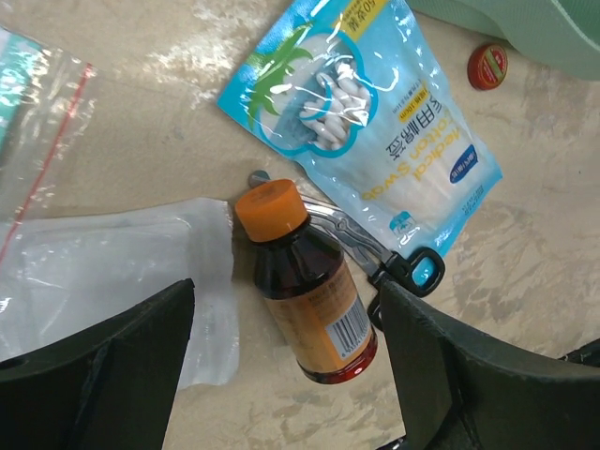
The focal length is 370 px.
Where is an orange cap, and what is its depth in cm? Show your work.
Pixel: (272, 210)
Edges: (243, 224), (299, 196)
Apparent size = sqrt((299 - 243)**2 + (224 - 196)**2) = 63 px
Actual size ~ 2.7 cm
Distance = focal length * actual size / apparent size = 370 * 2.7 / 63 = 15.9 cm
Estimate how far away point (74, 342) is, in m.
0.086
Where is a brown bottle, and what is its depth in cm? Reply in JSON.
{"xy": [303, 278], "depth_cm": 15.9}
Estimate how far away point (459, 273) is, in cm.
25.9
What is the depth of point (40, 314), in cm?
15.4
